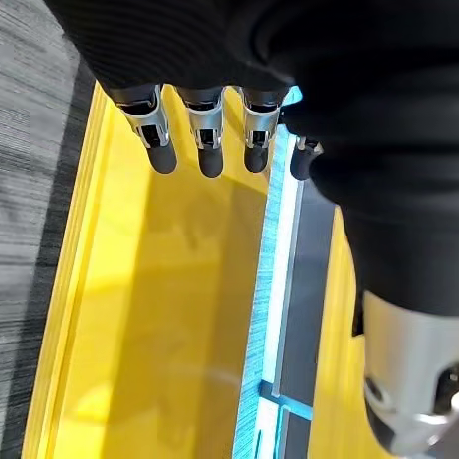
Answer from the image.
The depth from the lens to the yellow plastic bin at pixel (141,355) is 39.7 cm.
